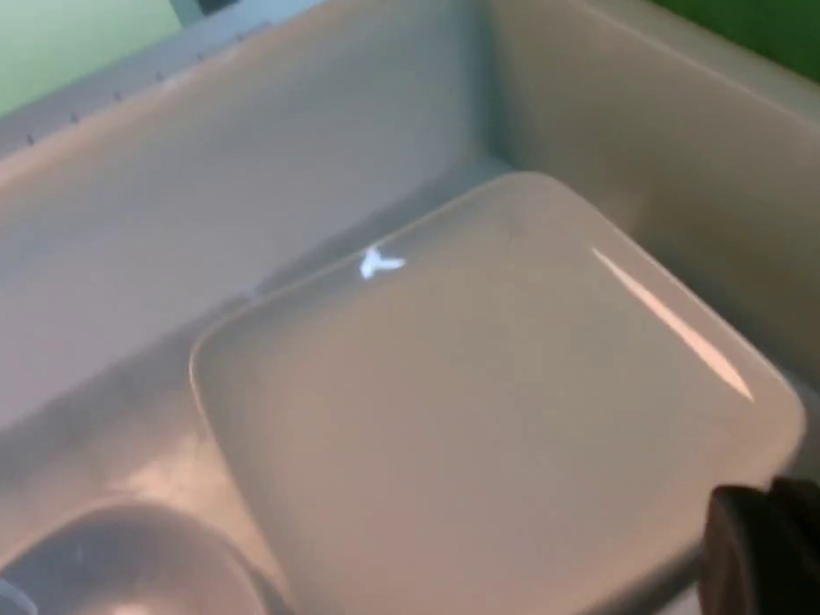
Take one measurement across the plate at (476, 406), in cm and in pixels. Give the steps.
Actual size ≈ 23.0 cm
Opposite edges: (269, 542), (708, 309)
Size in pixels = √((708 − 269)² + (542 − 309)²) = 497 px
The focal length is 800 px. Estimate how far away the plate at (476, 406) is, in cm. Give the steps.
Depth = focal length × actual size / size in pixels = 800 × 23.0 / 497 = 37.0 cm
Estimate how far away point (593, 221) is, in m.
0.431
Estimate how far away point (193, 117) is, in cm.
42.9
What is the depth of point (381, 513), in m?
0.361
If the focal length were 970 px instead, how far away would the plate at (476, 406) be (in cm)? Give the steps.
Depth = focal length × actual size / size in pixels = 970 × 23.0 / 497 = 44.9 cm
